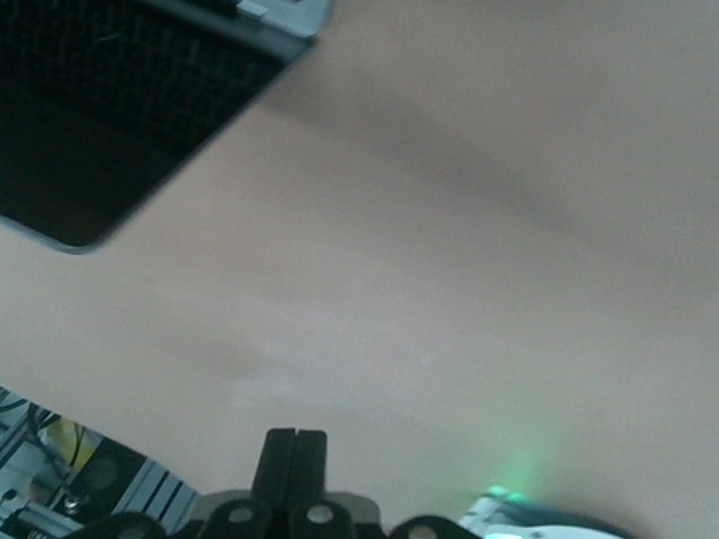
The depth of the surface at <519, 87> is 32.9 centimetres.
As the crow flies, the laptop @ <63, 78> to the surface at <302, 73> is 14.3 centimetres.
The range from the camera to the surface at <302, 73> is 36.0 centimetres.
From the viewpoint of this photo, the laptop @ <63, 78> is 25.6 centimetres away.
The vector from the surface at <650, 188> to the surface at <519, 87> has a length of 9.2 centimetres.
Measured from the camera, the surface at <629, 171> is 34.2 centimetres away.
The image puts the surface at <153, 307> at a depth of 54.0 centimetres.
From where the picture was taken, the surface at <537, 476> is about 52.9 centimetres away.
